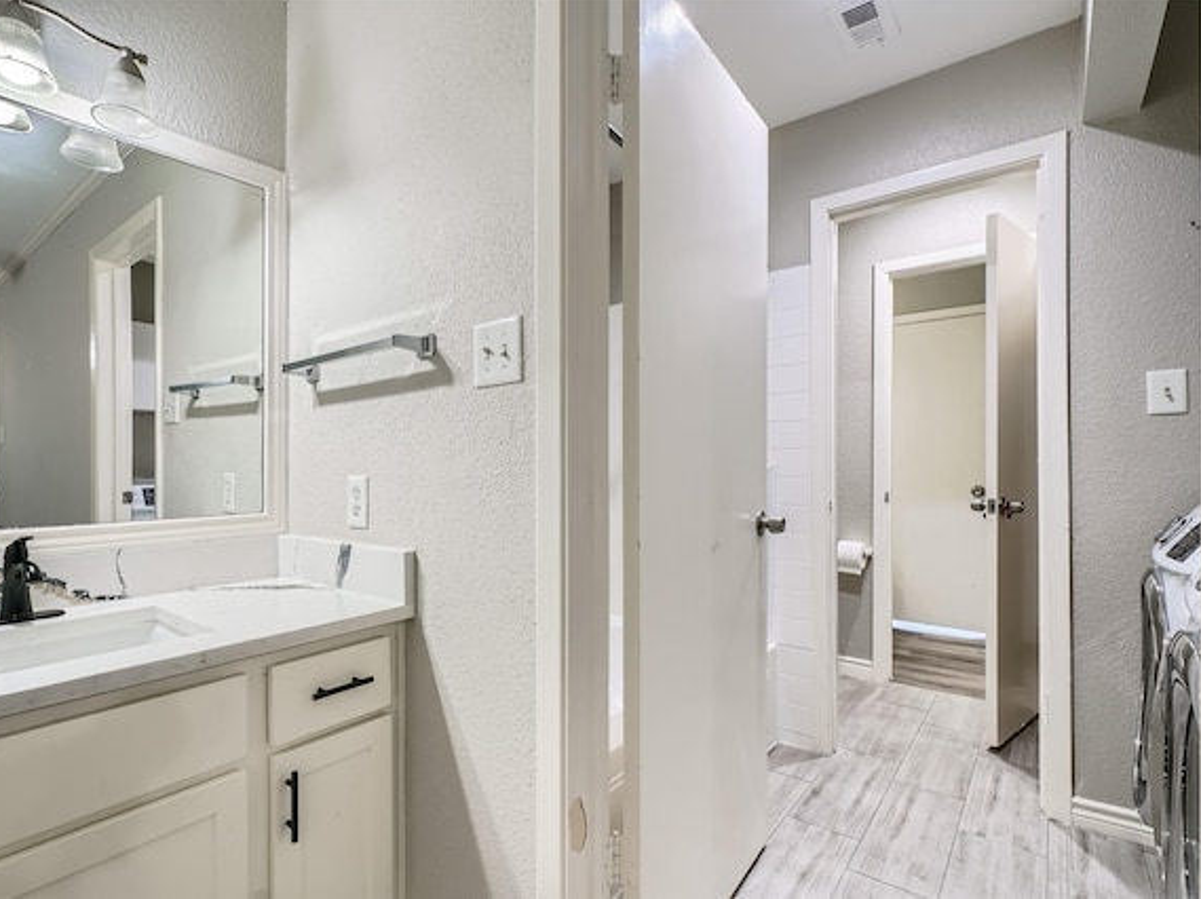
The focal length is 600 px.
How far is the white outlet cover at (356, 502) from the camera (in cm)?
127.9
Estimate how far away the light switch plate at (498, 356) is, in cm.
101.3
